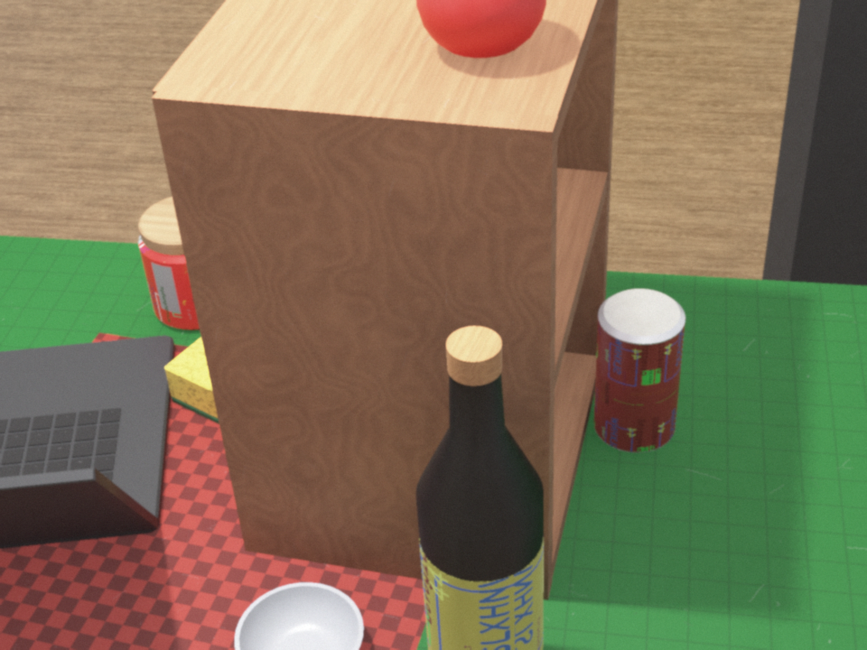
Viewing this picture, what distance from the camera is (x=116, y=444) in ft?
3.554

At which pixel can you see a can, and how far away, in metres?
(638, 369), 1.003 metres

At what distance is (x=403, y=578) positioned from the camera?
38.39 inches

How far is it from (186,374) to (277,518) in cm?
19.1

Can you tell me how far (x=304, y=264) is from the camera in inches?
31.83

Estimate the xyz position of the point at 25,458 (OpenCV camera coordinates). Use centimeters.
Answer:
(-33.1, 10.8, 107.5)

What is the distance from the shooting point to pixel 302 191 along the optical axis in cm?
77.4

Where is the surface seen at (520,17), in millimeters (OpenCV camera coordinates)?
(49, -172, 739)

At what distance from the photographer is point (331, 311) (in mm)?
827

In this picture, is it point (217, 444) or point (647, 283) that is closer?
point (217, 444)

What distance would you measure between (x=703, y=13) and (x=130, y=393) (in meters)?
2.927

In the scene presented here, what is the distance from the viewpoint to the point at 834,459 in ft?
3.437

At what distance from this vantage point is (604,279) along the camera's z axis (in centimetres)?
108.5

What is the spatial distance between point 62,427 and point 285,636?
298 mm

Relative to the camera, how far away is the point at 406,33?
0.806 meters

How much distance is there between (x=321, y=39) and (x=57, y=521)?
39.4 cm

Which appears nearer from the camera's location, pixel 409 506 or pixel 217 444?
pixel 409 506

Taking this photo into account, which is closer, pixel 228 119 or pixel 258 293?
pixel 228 119
